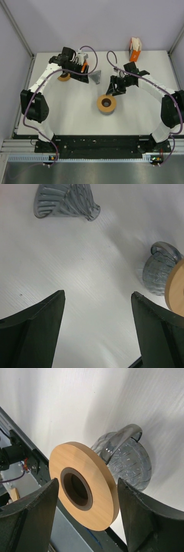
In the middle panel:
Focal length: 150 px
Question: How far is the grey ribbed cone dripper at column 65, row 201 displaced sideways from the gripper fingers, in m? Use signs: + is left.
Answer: 0.055

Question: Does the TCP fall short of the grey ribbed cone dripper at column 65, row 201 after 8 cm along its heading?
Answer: yep

